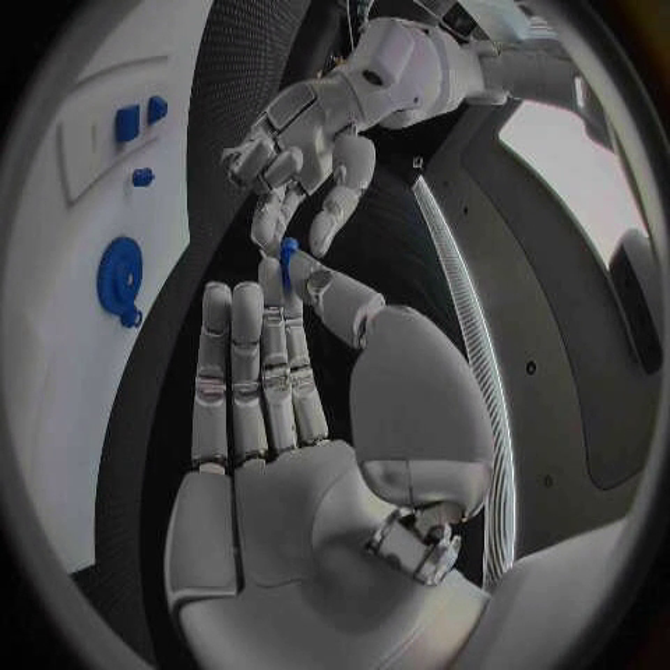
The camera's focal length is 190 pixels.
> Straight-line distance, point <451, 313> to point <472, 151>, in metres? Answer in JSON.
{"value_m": 1.69}
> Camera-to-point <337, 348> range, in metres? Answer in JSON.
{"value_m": 0.86}
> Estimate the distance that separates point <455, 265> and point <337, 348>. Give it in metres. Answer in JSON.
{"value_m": 1.67}
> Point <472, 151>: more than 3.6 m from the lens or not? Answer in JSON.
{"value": false}
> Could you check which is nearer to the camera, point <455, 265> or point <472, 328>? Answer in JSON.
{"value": "point <472, 328>"}
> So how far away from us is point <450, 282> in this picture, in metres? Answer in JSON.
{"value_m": 1.75}
